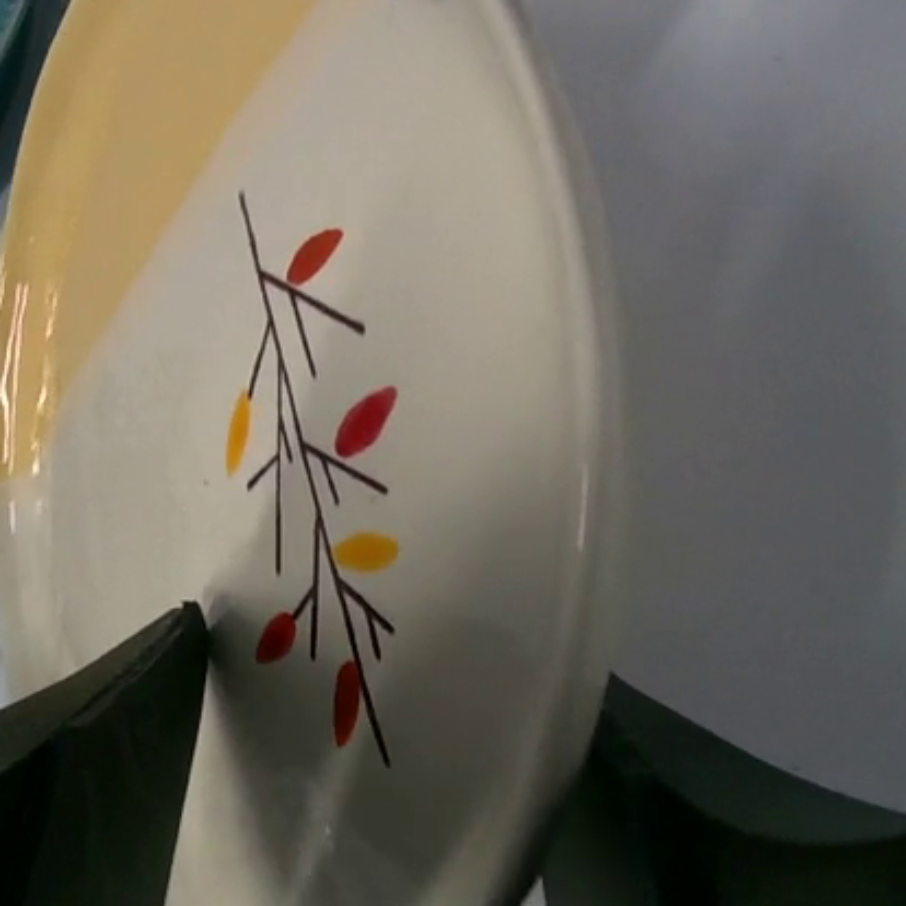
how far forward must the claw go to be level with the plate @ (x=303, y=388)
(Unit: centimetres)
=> 1.6
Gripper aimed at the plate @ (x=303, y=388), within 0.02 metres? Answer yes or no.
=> No
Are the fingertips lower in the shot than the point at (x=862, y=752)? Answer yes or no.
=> No
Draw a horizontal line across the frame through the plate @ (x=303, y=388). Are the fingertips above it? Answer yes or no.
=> No
